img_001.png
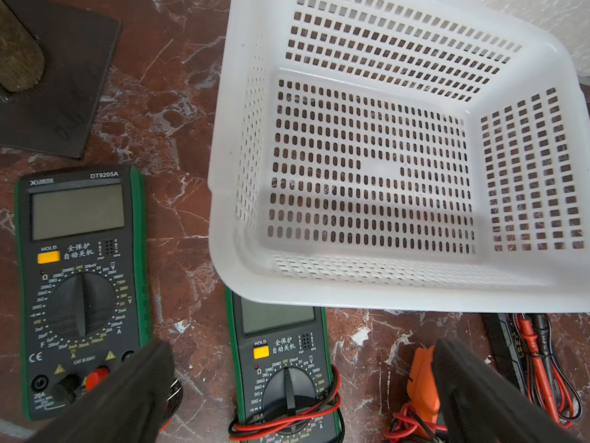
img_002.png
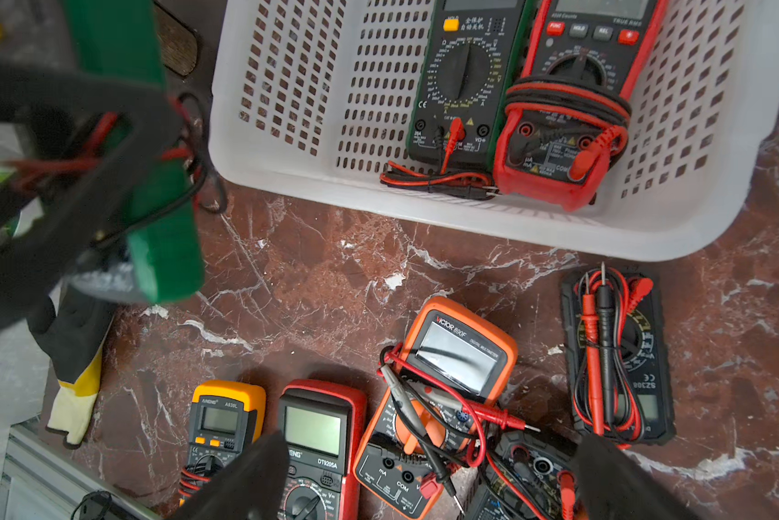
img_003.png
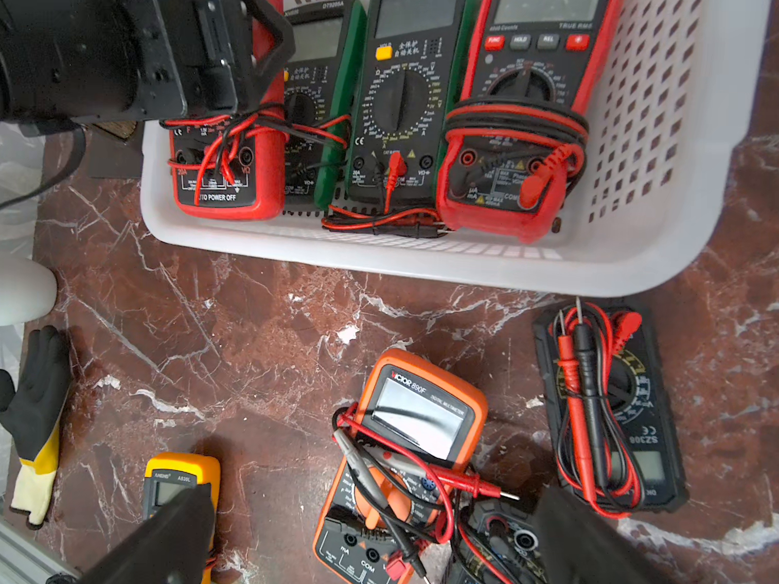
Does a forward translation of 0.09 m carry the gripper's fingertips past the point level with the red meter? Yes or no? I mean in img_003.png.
No
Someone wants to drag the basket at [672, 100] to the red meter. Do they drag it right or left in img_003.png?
Left
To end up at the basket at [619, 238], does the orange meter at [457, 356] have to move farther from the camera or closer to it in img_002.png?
Closer
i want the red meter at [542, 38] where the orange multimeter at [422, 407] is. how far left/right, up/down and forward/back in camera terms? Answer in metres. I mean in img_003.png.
Left by 0.067 m; down by 0.211 m; forward by 0.029 m
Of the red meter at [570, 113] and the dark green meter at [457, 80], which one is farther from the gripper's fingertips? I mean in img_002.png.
The dark green meter
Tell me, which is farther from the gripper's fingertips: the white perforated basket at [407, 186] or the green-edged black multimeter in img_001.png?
The white perforated basket
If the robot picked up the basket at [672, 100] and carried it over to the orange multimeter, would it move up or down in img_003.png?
Down
